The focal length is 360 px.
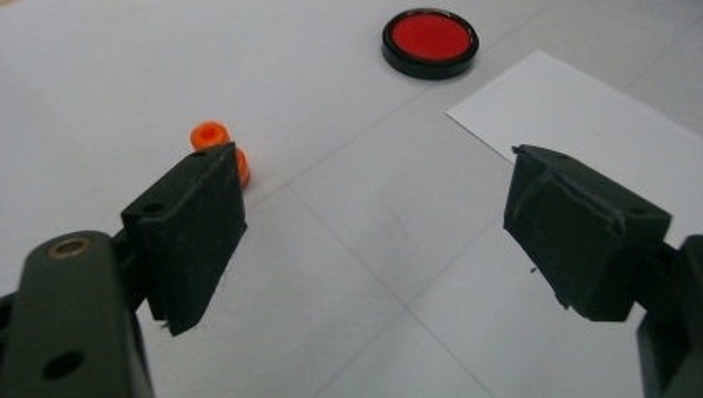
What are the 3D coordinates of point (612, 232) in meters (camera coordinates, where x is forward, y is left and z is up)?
(0.071, -0.052, -0.007)

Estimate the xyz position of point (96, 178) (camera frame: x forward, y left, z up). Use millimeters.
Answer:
(200, 143, 12)

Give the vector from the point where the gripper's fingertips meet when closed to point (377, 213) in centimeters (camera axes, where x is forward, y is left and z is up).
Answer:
(8.3, -0.9, -1.2)

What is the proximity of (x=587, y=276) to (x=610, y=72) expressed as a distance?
24.9 centimetres

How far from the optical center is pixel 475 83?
0.247 m

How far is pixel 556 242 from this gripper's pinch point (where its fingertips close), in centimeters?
5.2

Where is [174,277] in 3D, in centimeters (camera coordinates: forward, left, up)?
(7.4, 3.6, -1.6)

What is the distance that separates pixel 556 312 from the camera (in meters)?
0.164

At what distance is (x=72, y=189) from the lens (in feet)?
0.641

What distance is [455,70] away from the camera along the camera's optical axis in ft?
0.803

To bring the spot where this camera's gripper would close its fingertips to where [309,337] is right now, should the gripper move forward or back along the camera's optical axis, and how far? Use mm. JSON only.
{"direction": "forward", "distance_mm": 48}

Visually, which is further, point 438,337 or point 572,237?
point 438,337

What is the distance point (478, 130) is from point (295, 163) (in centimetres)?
11.4

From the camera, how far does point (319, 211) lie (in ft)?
0.626

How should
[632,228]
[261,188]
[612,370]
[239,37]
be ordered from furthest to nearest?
1. [239,37]
2. [261,188]
3. [612,370]
4. [632,228]

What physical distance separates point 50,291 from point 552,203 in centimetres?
10.2

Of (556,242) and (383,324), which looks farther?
(383,324)

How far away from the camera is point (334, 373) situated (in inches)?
5.83

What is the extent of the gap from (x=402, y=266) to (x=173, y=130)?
0.527ft

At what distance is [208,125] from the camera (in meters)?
0.175

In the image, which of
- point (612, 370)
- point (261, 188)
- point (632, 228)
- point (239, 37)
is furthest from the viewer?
point (239, 37)

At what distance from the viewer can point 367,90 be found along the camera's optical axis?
0.796ft

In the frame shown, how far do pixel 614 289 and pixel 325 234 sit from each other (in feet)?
0.422

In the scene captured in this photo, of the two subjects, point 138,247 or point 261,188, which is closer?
point 138,247

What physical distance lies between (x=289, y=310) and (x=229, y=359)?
3.1 cm

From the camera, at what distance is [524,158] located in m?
0.098

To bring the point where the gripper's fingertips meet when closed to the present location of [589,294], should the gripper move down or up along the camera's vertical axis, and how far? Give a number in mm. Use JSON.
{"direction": "down", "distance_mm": 25}
